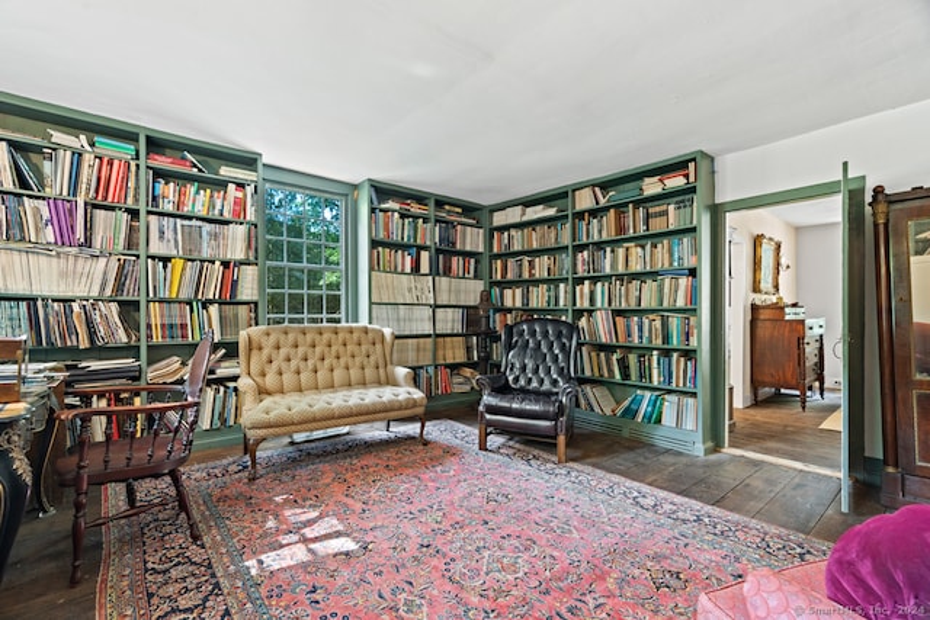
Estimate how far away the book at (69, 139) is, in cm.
280.9
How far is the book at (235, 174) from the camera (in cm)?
346.6
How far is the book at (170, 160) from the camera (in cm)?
318.2
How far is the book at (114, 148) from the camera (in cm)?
295.3
